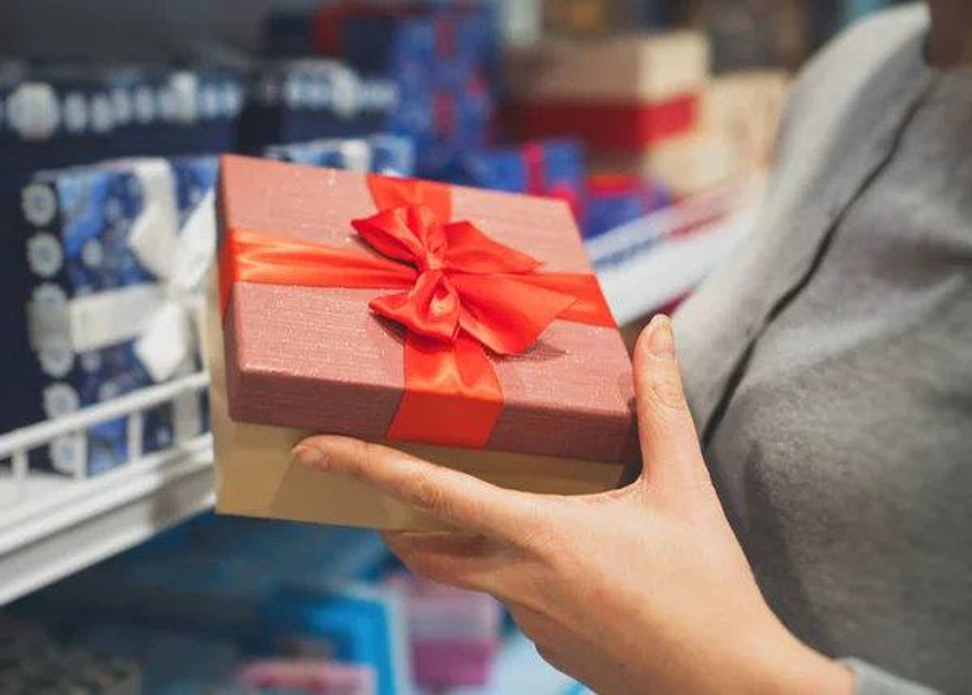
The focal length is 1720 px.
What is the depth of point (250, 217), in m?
0.630
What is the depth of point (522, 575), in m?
0.574
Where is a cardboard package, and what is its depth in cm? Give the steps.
Pixel: (387, 362)
Edge pixels: (213, 306), (630, 391)
Span in the image = √((630 − 213)² + (391 − 306)²) = 426 px
True span ≈ 15.0 cm
Distance = focal length × true span ÷ span in the image = 1720 × 15.0 ÷ 426 = 60.6 cm
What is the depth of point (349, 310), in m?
0.601
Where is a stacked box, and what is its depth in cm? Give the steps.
Pixel: (609, 89)
Edge pixels: (511, 96), (705, 83)
Span in the image = √((705 − 511)² + (96 − 83)²) = 194 px
True span ≈ 13.9 cm
Distance = focal length × true span ÷ span in the image = 1720 × 13.9 ÷ 194 = 123.2 cm
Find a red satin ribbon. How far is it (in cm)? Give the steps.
Pixel: (431, 302)
Edge pixels: (230, 230), (613, 324)
Span in the image = √((613 − 230)² + (324 − 230)²) = 394 px
True span ≈ 14.0 cm
Distance = focal length × true span ÷ span in the image = 1720 × 14.0 ÷ 394 = 61.1 cm
